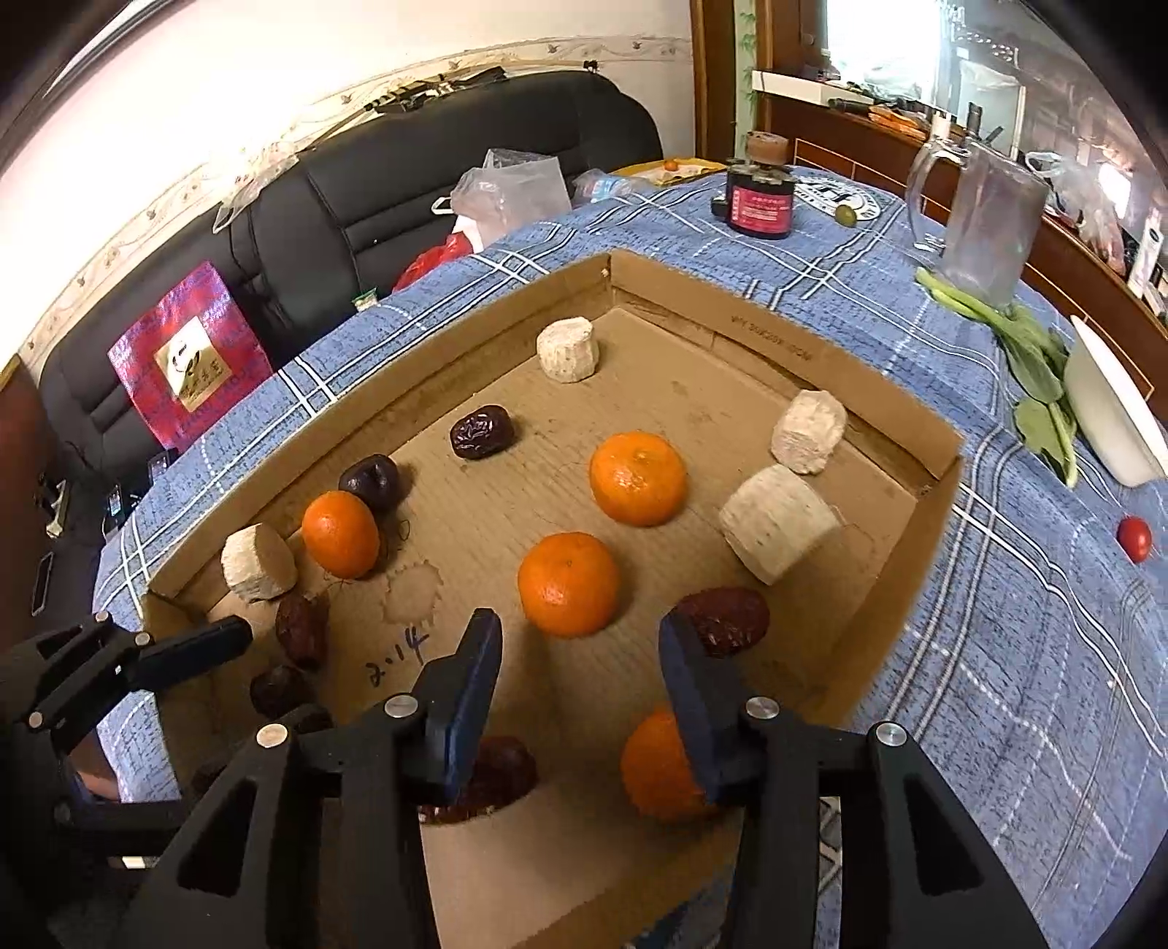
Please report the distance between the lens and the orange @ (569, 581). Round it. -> About 5 inches
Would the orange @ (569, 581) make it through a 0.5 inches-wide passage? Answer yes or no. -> No
